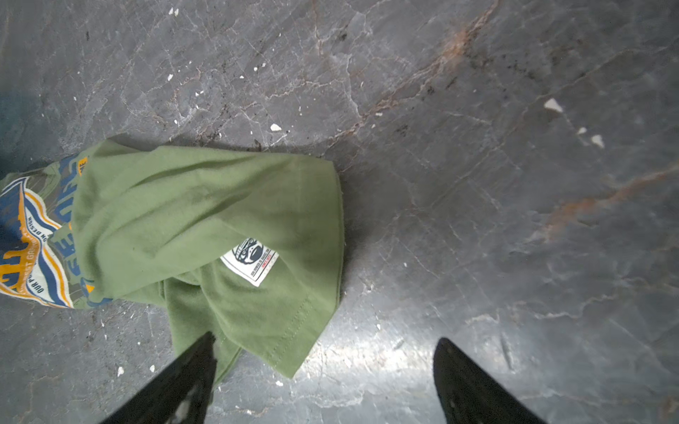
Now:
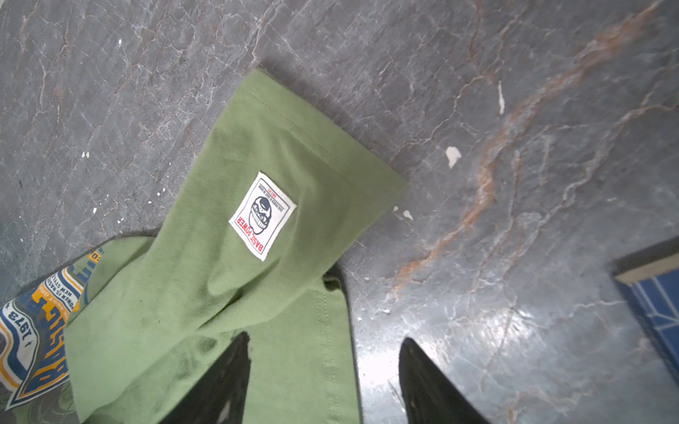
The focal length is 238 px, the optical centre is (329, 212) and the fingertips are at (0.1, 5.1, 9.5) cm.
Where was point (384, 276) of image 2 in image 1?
[537, 210]
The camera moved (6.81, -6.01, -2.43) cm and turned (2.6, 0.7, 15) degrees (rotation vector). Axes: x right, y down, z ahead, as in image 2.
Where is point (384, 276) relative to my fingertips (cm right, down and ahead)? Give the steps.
Match in image 1: (537, 210)
Lens distortion: small
With the camera's turn undone = (537, 210) rotated by (-2.6, -0.7, -15) degrees = (525, 168)
Shift in x = 525 - 384 = 141 px
Pixels from centre = 525 - 329 = 196 px
Depth = (focal length · move right - pixels from centre · move ahead) / shift = (238 · 6.81 - 196 · (-2.43)) / 141 = (1620.78 - (-476.28)) / 141 = 2097.06 / 141 = 14.9 cm
Right of the camera ≈ 3.4 cm
Down from the camera ≈ 3.8 cm
Offset = (right, down, depth) - fingertips = (3.4, 3.8, 14.9) - (0.1, 5.1, 9.5) = (3.3, -1.3, 5.4) cm
Between the fingers? no
